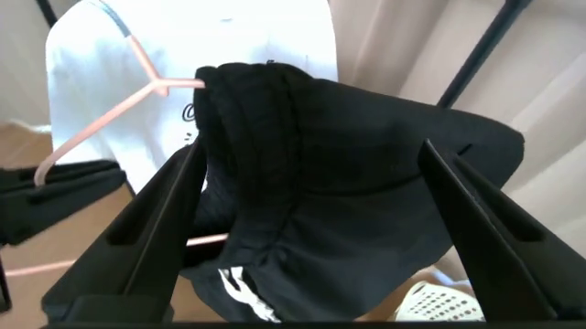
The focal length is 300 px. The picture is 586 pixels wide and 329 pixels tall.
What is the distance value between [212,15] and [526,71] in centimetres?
54.8

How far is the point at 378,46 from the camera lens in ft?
1.964

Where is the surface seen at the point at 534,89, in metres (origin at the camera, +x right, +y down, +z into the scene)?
(0.450, -0.146, 0.535)

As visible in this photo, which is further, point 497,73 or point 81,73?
point 497,73

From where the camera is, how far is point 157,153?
0.575 metres

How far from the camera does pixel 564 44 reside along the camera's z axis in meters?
0.470

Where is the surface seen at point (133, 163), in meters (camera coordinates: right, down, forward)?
(-0.274, -0.008, 0.507)

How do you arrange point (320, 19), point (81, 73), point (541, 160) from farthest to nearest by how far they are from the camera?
point (541, 160)
point (320, 19)
point (81, 73)

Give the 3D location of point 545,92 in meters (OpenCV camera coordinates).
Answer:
(0.468, -0.139, 0.531)

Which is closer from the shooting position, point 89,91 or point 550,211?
point 89,91

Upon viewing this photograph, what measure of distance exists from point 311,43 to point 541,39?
383 mm

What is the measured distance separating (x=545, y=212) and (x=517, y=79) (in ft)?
1.396

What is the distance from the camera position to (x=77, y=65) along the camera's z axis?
0.392 m

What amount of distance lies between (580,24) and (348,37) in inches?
14.49

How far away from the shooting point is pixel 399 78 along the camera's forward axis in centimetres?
59.7

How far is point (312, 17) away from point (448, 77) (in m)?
0.283

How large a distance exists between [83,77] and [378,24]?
51.7 centimetres

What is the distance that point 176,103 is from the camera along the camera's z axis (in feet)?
1.650

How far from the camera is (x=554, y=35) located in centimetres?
46.7

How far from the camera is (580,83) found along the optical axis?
50.0cm

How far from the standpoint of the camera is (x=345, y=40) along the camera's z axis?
2.011 ft

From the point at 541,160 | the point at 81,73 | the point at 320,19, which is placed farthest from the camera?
the point at 541,160

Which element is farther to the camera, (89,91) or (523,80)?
(523,80)
